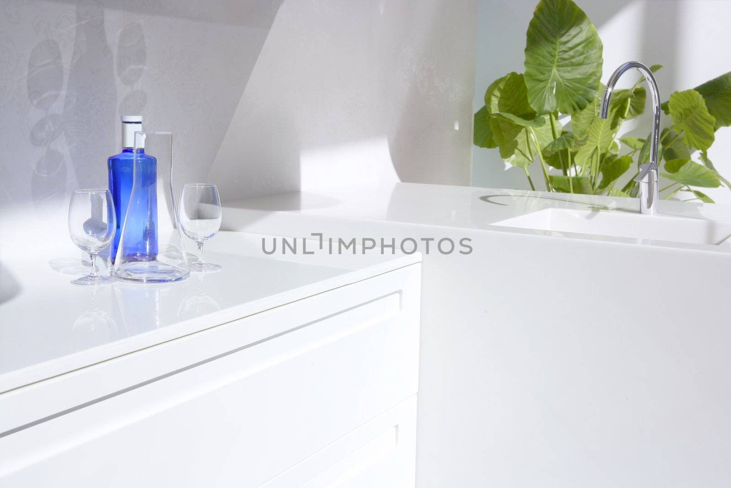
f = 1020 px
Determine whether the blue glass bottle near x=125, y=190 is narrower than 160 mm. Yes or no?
yes

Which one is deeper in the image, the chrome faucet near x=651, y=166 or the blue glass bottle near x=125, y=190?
the chrome faucet

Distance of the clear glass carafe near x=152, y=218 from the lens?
193.4 cm

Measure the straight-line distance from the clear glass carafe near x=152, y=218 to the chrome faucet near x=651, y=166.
112.7 cm

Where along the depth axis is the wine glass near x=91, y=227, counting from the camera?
176.3 cm

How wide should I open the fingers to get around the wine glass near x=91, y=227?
8.1 cm

